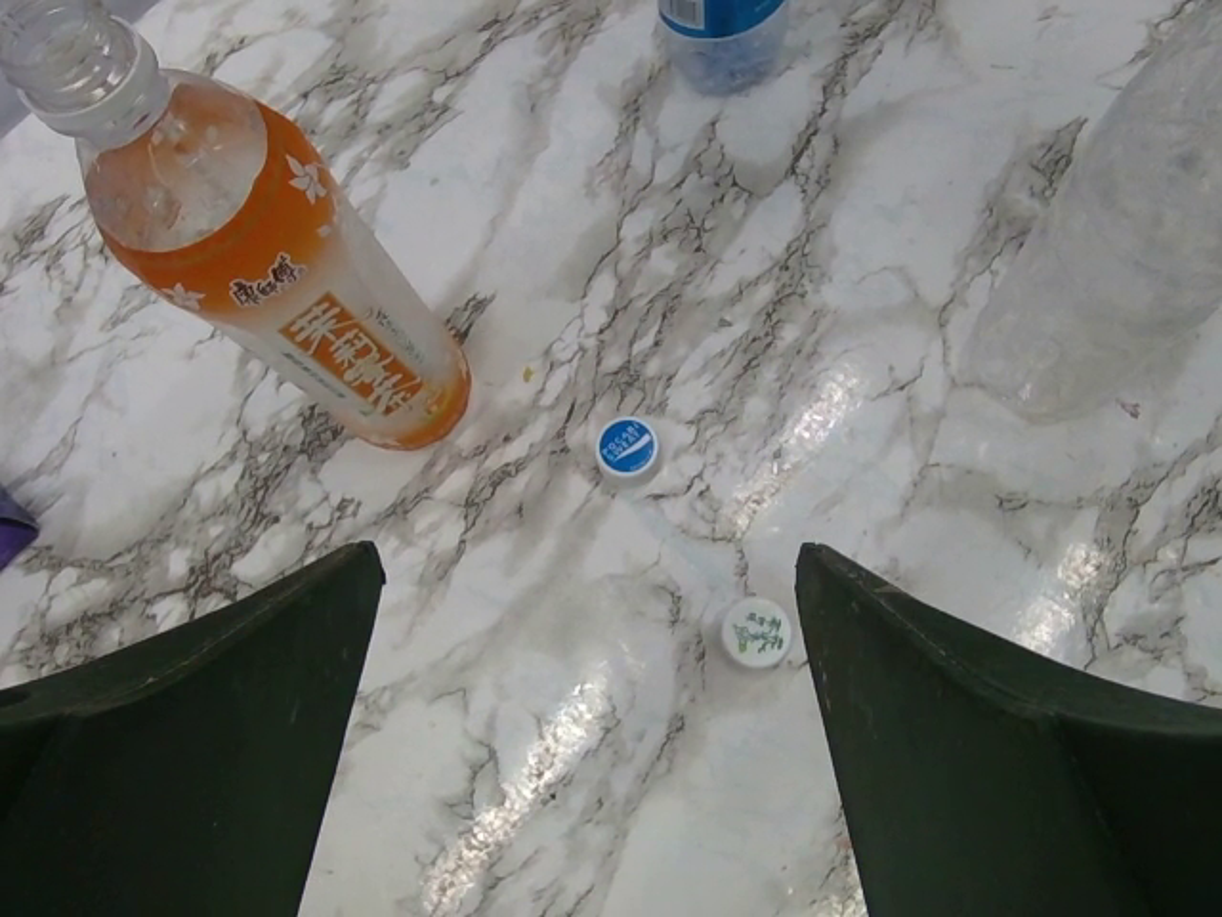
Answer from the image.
Question: Suppose the bottle at <218, 205> is pushed on its left side, camera view. Does it slide toward the blue cap at <631, 447>?
[1] yes
[2] no
Answer: [1]

Question: If the photo is cropped starting at the upper edge, would the blue cap at <631, 447> be removed before the bottle at <218, 205>?
[1] yes
[2] no
Answer: [2]

Question: The bottle at <218, 205> lands on which side, left or right, if the image is flipped side-to-side?
[1] right
[2] left
Answer: [1]

Question: Suppose the gripper picks items starting from the bottom of the frame and working up. Which of the bottle at <218, 205> or the blue cap at <631, 447> does it pick first?
[1] the bottle
[2] the blue cap
Answer: [2]

